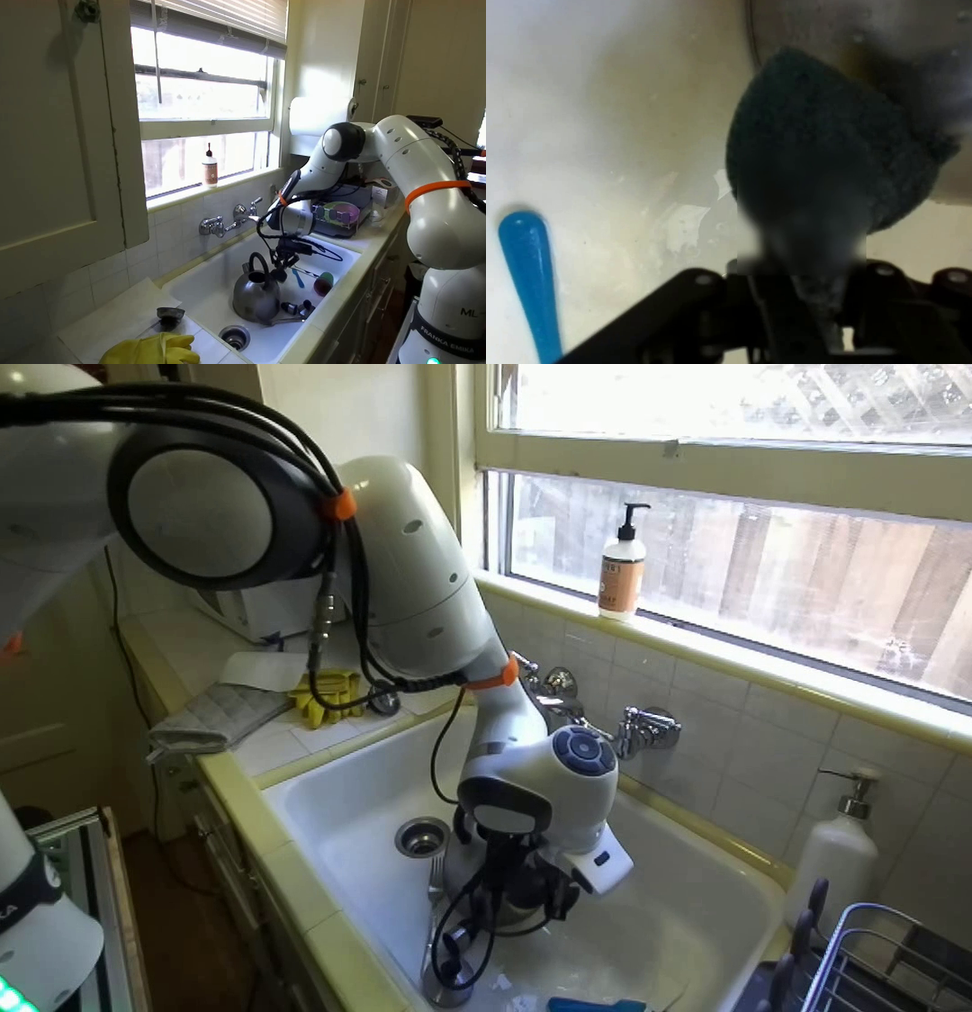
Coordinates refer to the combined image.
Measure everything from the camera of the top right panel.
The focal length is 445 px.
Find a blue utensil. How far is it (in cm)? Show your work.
Position in the image: (532, 277)
Edge pixels: (517, 293), (554, 282)
Size in the image = √((554 - 517)² + (293 - 282)²) = 39 px
Physical size ≈ 2.0 cm
Distance from the camera = focal length × physical size / size in the image = 445 × 2.0 / 39 = 22.8 cm
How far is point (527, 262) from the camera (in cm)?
22.8
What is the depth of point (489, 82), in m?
0.200
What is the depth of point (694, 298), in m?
0.112
